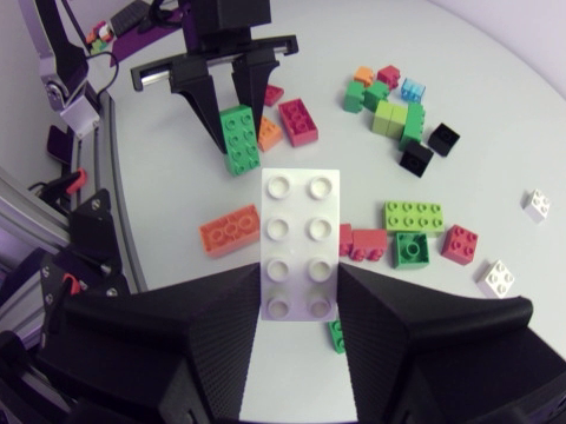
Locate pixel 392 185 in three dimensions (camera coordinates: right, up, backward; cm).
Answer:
(12.2, 2.9, -28.3)

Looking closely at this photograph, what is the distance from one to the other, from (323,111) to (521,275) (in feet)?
1.091

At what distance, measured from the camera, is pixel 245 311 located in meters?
0.085

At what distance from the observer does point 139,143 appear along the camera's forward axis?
1.209ft

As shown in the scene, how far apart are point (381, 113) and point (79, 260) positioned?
14.54 inches

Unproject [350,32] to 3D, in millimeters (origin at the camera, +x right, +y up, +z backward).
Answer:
(130, 358, -436)

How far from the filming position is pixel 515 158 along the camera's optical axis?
0.896 feet

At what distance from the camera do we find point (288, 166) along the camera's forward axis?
310 mm

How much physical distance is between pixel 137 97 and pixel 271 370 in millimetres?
502

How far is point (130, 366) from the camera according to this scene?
0.036 m

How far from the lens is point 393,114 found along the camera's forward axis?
287 millimetres

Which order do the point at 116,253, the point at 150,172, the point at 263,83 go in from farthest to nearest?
the point at 150,172 > the point at 116,253 > the point at 263,83

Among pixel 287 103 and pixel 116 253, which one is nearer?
pixel 116 253

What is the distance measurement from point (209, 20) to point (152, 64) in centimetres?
6.3

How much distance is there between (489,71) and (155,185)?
626mm

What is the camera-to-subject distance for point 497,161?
0.903 ft

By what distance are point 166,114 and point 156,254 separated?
233mm

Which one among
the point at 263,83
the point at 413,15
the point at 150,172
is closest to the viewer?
the point at 263,83

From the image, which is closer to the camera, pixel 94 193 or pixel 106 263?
pixel 106 263

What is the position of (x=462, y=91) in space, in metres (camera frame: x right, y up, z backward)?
(0.295, 0.198, -0.338)

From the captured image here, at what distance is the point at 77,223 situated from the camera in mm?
212

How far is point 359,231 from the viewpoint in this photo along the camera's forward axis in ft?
0.767

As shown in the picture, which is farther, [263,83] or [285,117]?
[285,117]
